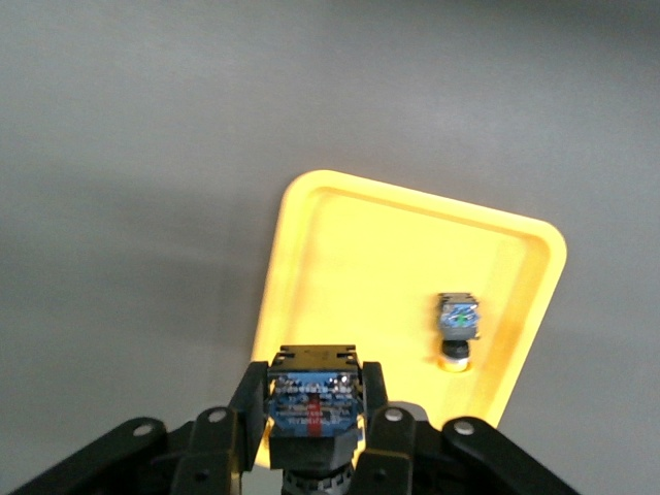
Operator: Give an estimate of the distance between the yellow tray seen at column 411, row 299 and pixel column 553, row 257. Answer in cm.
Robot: Best guess: 13.8 cm.
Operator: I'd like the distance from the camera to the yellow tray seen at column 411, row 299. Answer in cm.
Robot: Roughly 41.1 cm from the viewpoint.
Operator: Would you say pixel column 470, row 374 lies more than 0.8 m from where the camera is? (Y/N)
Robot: N.
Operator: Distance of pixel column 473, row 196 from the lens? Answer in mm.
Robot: It's about 380 mm away.
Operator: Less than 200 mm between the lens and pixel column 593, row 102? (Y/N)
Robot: N.
